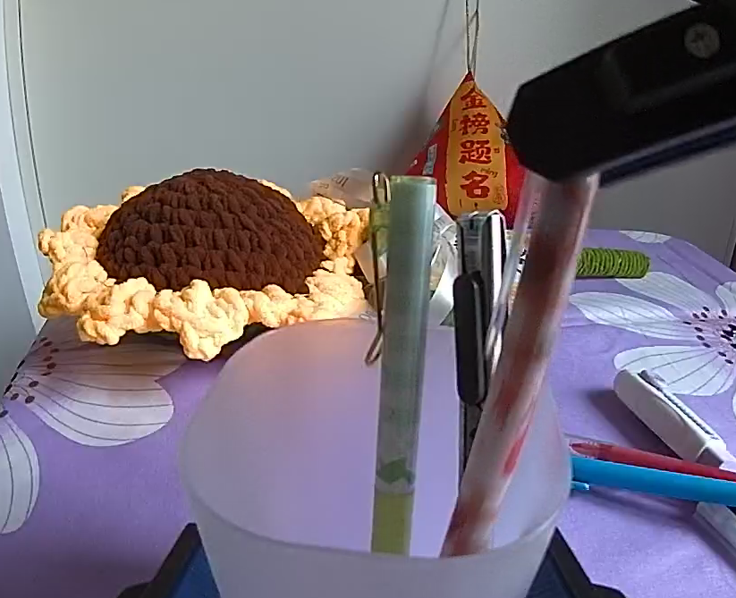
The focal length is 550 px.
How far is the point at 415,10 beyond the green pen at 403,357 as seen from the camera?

Just about 48.9 cm.

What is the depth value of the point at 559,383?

I'd say 27.6 cm.

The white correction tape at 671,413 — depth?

Depth: 22.4 cm.

